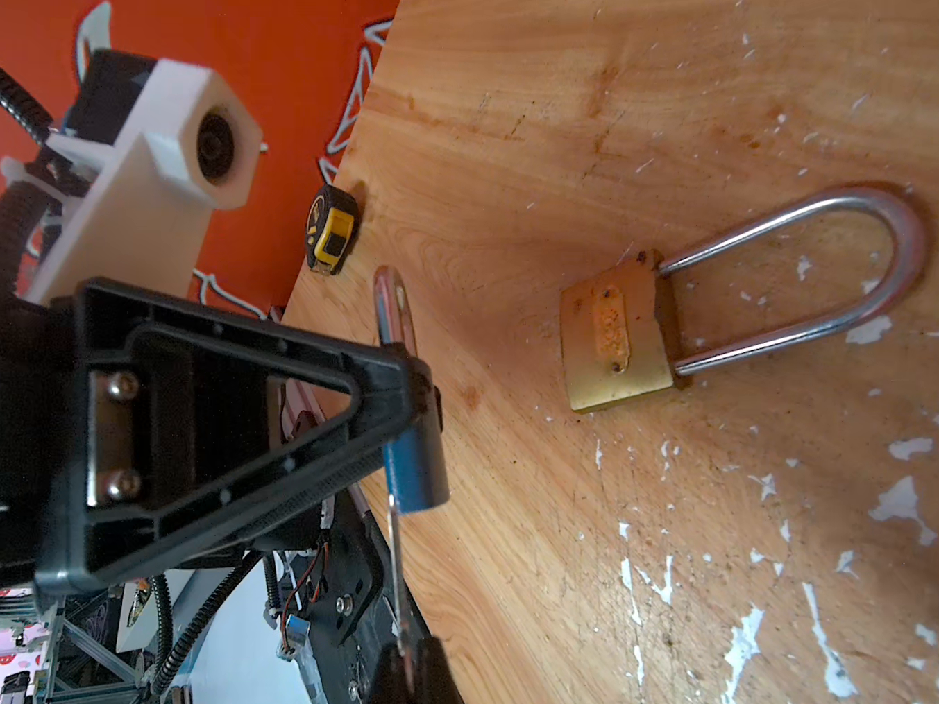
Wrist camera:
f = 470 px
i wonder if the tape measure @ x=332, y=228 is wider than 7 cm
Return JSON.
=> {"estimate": false}
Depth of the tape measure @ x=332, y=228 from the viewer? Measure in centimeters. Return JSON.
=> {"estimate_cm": 43.0}
